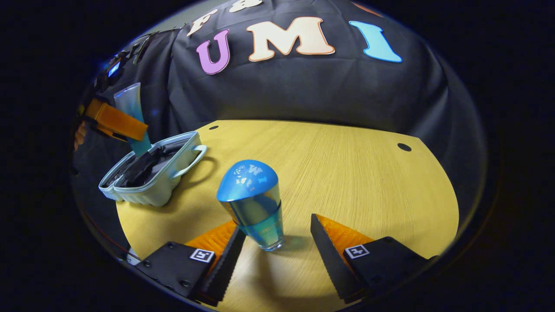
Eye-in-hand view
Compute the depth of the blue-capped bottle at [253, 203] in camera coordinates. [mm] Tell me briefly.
I'd estimate 76 mm.

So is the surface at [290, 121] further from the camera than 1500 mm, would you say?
no

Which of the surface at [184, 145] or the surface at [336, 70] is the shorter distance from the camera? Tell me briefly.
It looks like the surface at [184, 145] is nearer.

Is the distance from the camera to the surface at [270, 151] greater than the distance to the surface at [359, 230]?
yes

